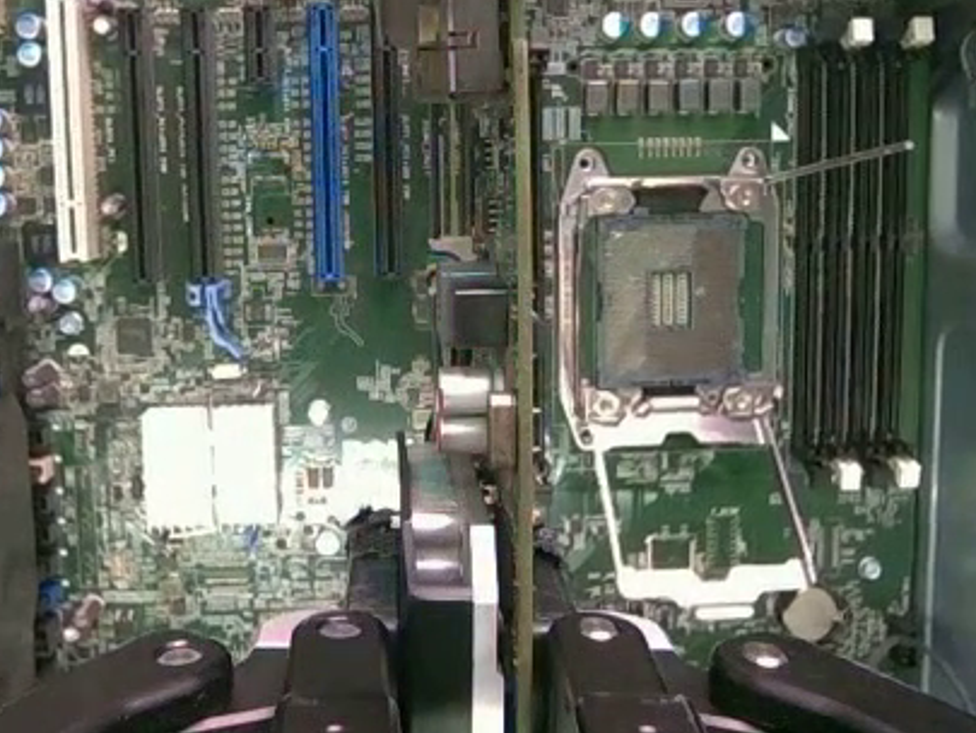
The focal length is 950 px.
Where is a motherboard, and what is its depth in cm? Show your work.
Pixel: (244, 194)
Edges: (19, 237), (917, 234)
Span in the image = sqrt((917 - 19)^2 + (237 - 234)^2) = 898 px
Actual span ≈ 30.6 cm
Depth = focal length * actual span / span in the image = 950 * 30.6 / 898 = 32.4 cm
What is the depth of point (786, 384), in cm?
32.8
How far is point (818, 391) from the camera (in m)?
0.329
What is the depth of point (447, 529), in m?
0.125
